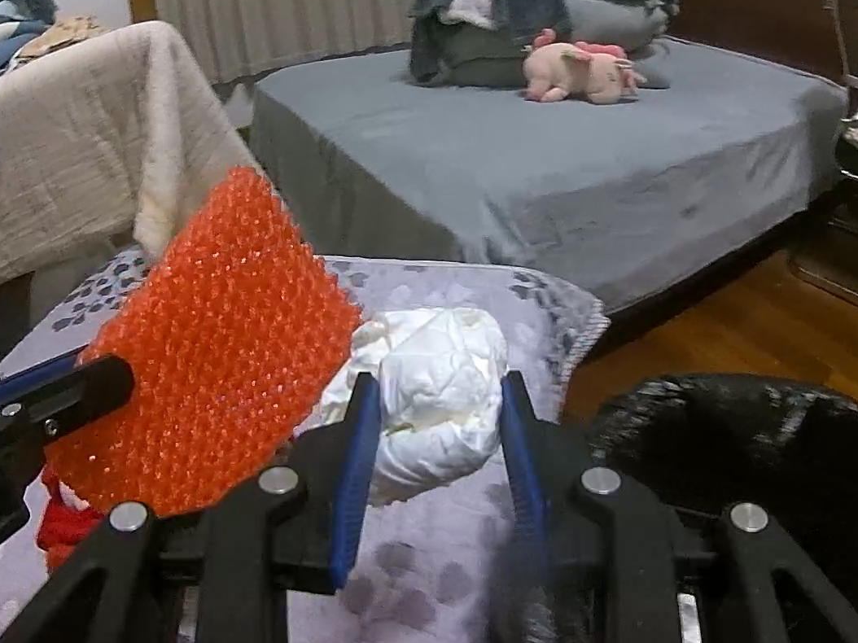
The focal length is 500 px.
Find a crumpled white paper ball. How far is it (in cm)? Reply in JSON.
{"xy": [437, 426], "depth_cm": 11.4}
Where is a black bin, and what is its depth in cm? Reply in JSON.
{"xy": [812, 507], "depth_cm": 27.0}
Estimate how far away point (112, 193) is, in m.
0.582
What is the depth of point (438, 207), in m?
0.763
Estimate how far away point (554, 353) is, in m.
0.429
